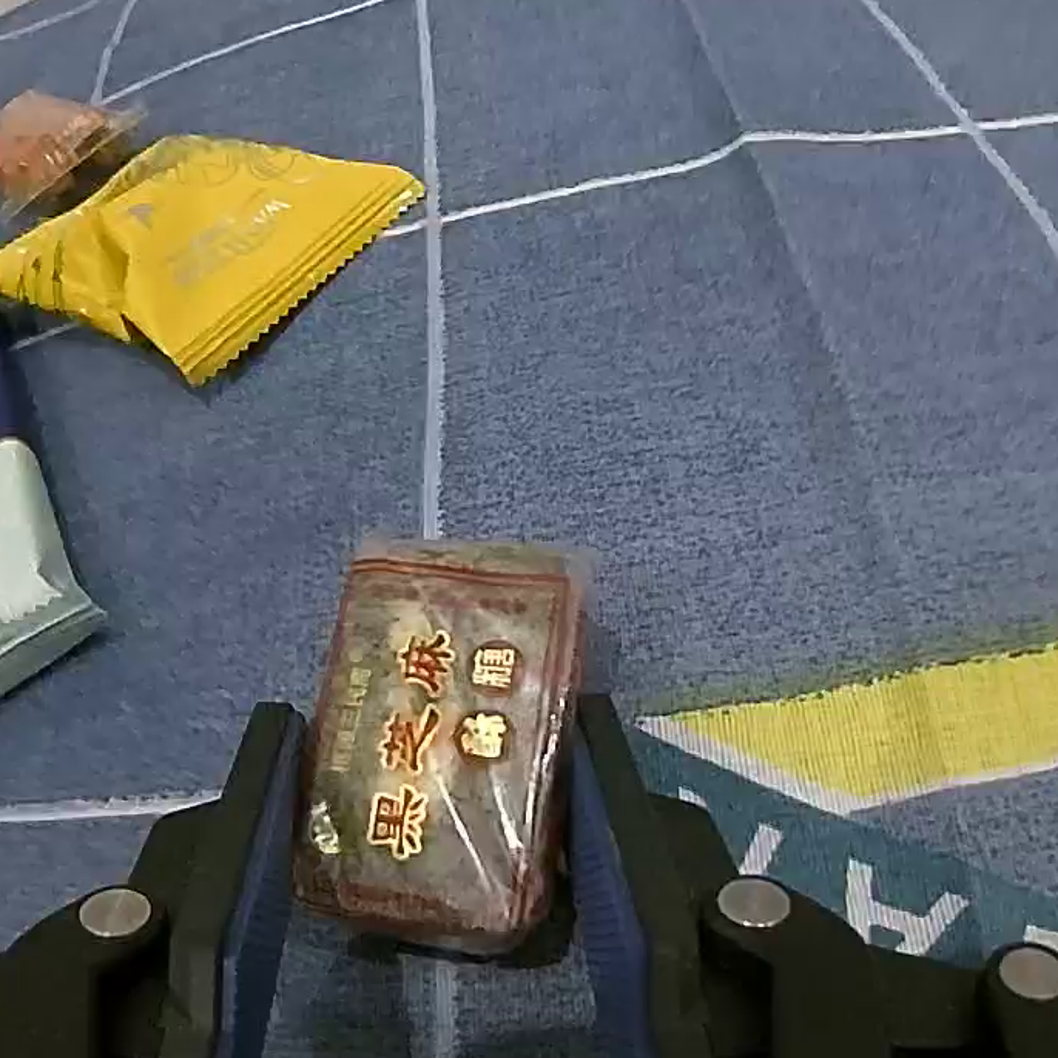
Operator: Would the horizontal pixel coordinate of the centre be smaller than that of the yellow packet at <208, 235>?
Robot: No.
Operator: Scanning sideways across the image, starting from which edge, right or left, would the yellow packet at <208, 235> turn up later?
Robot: Right.
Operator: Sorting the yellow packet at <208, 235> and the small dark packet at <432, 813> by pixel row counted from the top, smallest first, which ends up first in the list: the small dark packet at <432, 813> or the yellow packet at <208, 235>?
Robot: The yellow packet.
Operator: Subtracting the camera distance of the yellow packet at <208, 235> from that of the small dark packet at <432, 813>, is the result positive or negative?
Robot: Negative.
